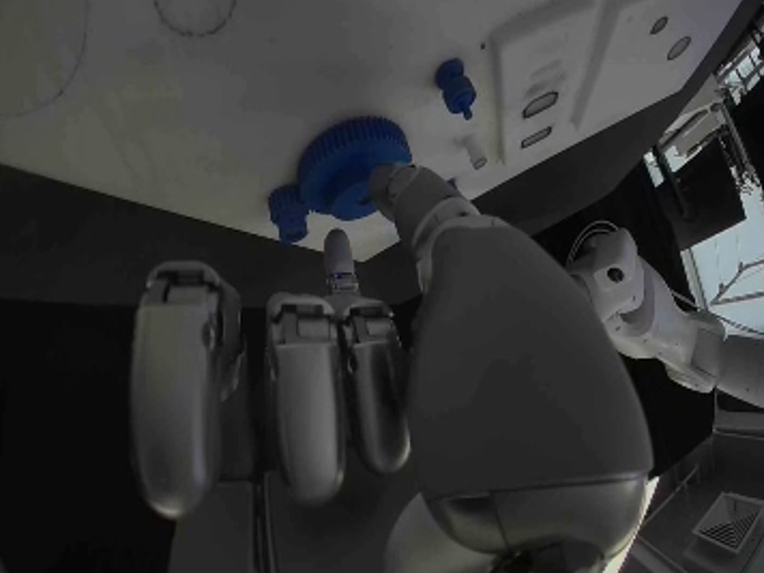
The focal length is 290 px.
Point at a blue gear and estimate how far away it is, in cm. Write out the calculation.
Position in the image: (333, 172)
Opposite edges: (316, 211), (383, 121)
Apparent size = √((383 − 316)² + (211 − 121)²) = 112 px
True size ≈ 5.1 cm
Depth = focal length × true size ÷ apparent size = 290 × 5.1 ÷ 112 = 13.2 cm
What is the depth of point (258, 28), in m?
0.069
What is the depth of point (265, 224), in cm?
16.4
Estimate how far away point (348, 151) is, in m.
0.122
